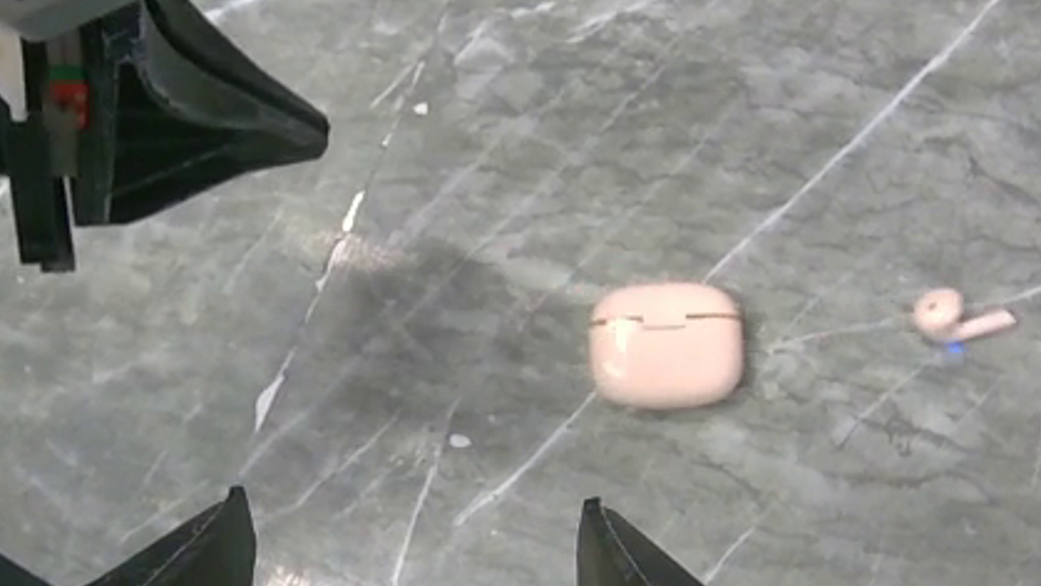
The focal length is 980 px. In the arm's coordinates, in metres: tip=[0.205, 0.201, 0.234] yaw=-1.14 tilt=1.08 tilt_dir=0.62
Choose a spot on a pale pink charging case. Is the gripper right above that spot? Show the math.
Pale pink charging case: pixel (662, 338)
Going straight down, the gripper lands at: (638, 558)
Offset right in the picture ≈ 0.015 m
Offset up in the picture ≈ 0.076 m
Picture right, in the arm's axes = (cos(yaw), sin(yaw)) = (cos(-1.14), sin(-1.14)) = (0.418, -0.909)
Picture up, in the arm's axes = (-sin(yaw), cos(yaw)) = (0.909, 0.418)
Move = offset right * picture right + offset up * picture up = 0.015 * (0.418, -0.909) + 0.076 * (0.909, 0.418) = (0.075, 0.018) m
Goal = tip + move = (0.205, 0.201) + (0.075, 0.018) = (0.280, 0.219) m
Length of the move = sqrt(0.075^2 + 0.018^2) = 0.077 m
Lined up (within 0.02 m)? 0.077 >= 0.02, so no
